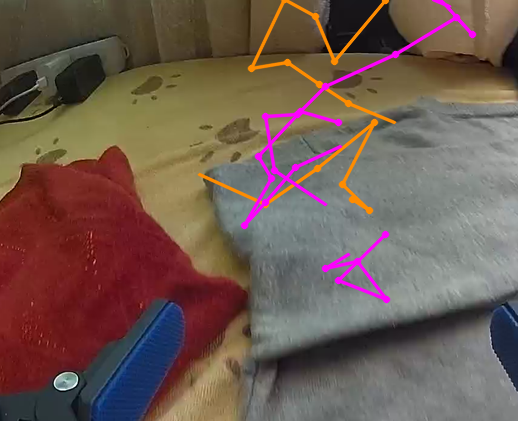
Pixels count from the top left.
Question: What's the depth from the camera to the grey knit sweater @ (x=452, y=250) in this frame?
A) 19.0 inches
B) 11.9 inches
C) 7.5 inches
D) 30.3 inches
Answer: C

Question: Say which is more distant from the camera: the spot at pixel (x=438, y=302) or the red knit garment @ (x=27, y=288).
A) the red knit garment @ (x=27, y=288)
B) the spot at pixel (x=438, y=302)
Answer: A

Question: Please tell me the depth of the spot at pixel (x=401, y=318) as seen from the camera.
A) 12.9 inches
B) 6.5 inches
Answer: B

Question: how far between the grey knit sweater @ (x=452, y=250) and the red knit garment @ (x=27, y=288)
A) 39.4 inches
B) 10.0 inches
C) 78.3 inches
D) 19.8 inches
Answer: B

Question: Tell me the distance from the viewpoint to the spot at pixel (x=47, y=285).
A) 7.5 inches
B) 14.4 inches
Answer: A

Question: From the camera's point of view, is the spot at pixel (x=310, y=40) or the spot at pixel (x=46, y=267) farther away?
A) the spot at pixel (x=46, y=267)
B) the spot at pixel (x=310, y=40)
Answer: B

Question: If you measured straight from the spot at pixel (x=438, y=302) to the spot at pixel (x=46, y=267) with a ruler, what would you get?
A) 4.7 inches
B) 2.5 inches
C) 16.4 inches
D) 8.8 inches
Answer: D

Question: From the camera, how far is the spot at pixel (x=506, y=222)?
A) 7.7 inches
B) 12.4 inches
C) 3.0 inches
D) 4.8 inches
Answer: A

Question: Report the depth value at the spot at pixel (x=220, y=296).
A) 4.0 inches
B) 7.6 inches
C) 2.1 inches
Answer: B

